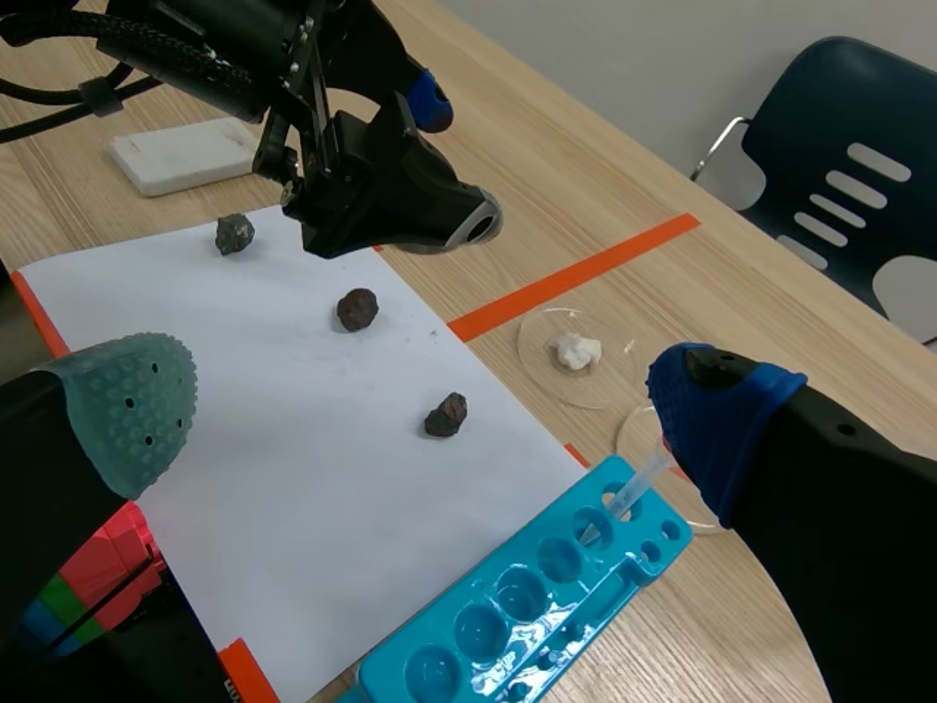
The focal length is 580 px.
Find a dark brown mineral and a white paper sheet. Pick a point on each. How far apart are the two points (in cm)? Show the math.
Dark brown mineral: at (447, 418), depth: about 32.8 cm
White paper sheet: at (311, 520), depth: about 28.9 cm
Difference across the image: about 8.2 cm
Depth difference = 32.8 - 28.9 = 3.9 cm
Distance = sqrt(difference across the image^2 + depth difference^2) = sqrt(8.2^2 + 3.9^2) = 9.1 cm
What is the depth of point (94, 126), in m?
0.445
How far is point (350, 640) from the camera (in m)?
0.258
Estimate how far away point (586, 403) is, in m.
0.385
